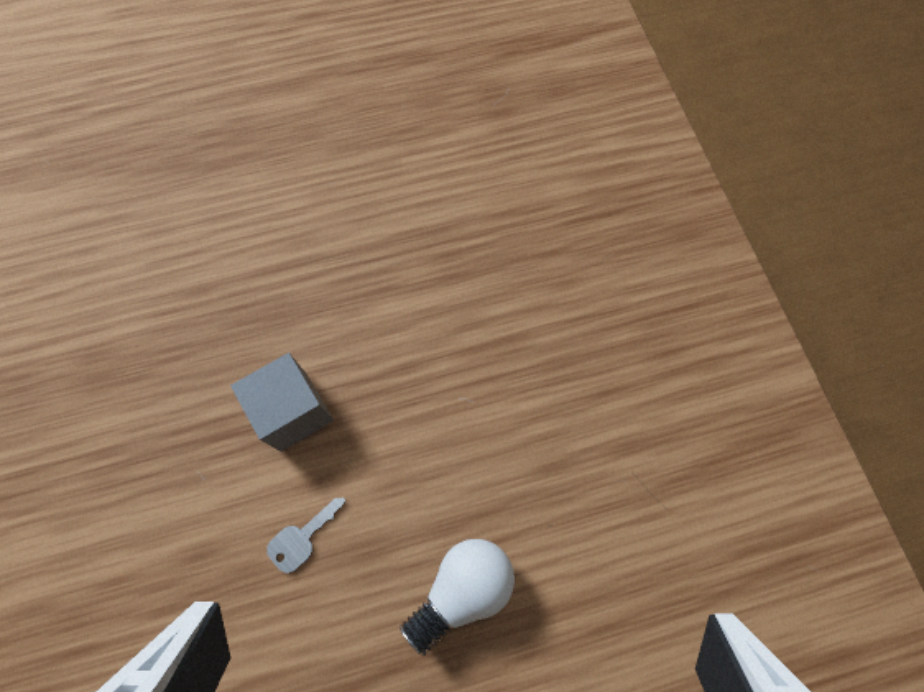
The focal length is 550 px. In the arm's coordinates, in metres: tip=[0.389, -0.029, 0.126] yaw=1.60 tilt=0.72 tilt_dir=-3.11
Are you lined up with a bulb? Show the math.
Bulb: at (461, 592)
Going straight down, the gripper lands at: (463, 595)
Offset right in the image ≈ -0.001 m
Offset up in the image ≈ 0.001 m
Image right, in the arm's axes = (cos(yaw), sin(yaw)) = (cos(1.60), sin(1.60)) = (-0.029, 1.000)
Image up, in the arm's axes = (-sin(yaw), cos(yaw)) = (-1.000, -0.029)
Move = offset right × image right + offset up × image up = -0.001 × (-0.029, 1.000) + 0.001 × (-1.000, -0.029) = (-0.001, -0.001) m
Goal = tip + move = (0.389, -0.029) + (-0.001, -0.001) = (0.388, -0.030) m
Distance to move = √((-0.001)² + (-0.001)²) = 0.001 m
Lined up (within 0.02 m)? 0.001 < 0.02, so yes
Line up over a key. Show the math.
Key: at (300, 539)
Going straight down, the gripper lands at: (463, 595)
Offset right in the image ≈ -0.076 m
Offset up in the image ≈ 0.021 m
Image right, in the arm's axes = (cos(yaw), sin(yaw)) = (cos(1.60), sin(1.60)) = (-0.029, 1.000)
Image up, in the arm's axes = (-sin(yaw), cos(yaw)) = (-1.000, -0.029)
Move = offset right × image right + offset up × image up = -0.076 × (-0.029, 1.000) + 0.021 × (-1.000, -0.029) = (-0.019, -0.077) m
Goal = tip + move = (0.389, -0.029) + (-0.019, -0.077) = (0.370, -0.106) m
Distance to move = √((-0.019)² + (-0.077)²) = 0.079 m
Lined up already (within 0.02 m)? 0.079 ≥ 0.02, so no
